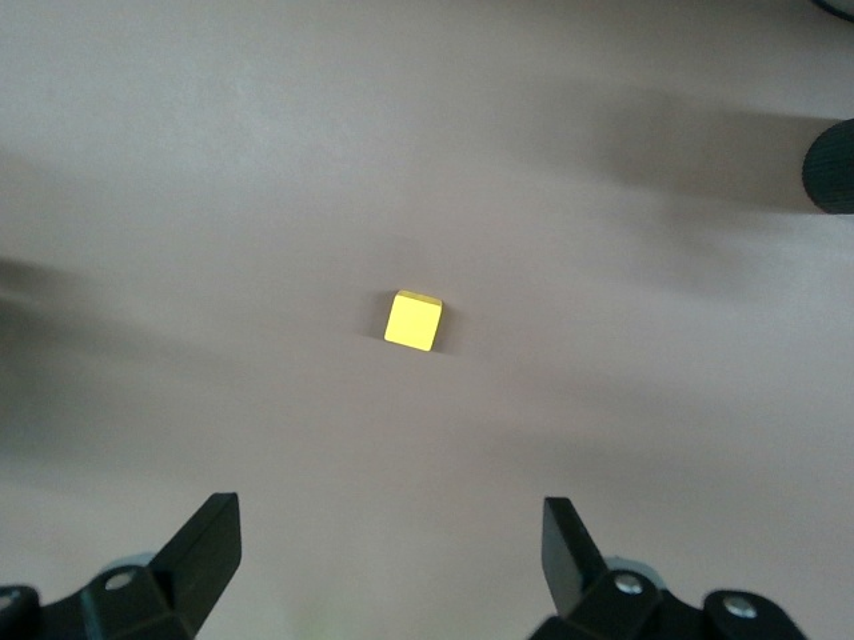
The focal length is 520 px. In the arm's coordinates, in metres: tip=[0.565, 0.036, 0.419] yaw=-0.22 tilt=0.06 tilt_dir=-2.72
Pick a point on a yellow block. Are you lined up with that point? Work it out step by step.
Yellow block: pixel (412, 319)
Going straight down, the gripper lands at: (432, 325)
Offset right in the picture ≈ -0.020 m
Offset up in the picture ≈ 0.007 m
Picture right, in the arm's axes = (cos(yaw), sin(yaw)) = (cos(-0.22), sin(-0.22)) = (0.976, -0.218)
Picture up, in the arm's axes = (-sin(yaw), cos(yaw)) = (0.218, 0.976)
Move = offset right × picture right + offset up × picture up = -0.020 × (0.976, -0.218) + 0.007 × (0.218, 0.976) = (-0.018, 0.011) m
Target = tip + move = (0.565, 0.036) + (-0.018, 0.011) = (0.547, 0.047) m
Distance to move = √((-0.018)² + 0.011²) = 0.021 m
Lined up (within 0.02 m)? 0.021 ≥ 0.02, so no
